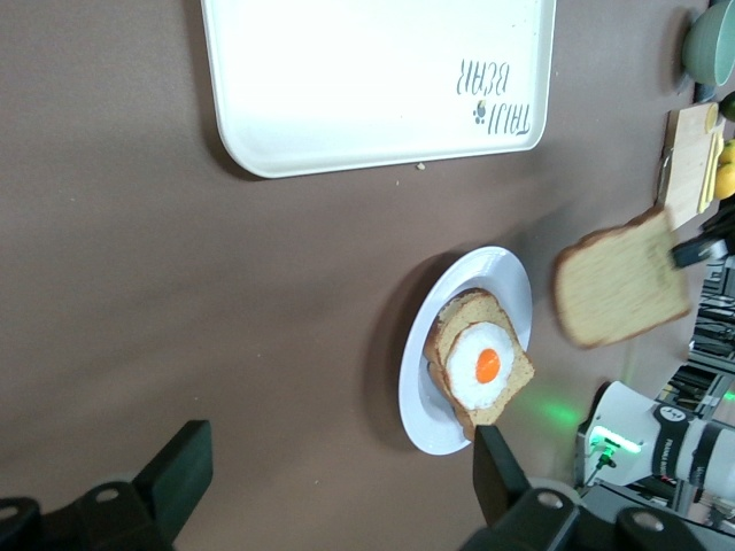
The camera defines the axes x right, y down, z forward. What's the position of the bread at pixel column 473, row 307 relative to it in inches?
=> (4.1, 1.1, 17.7)
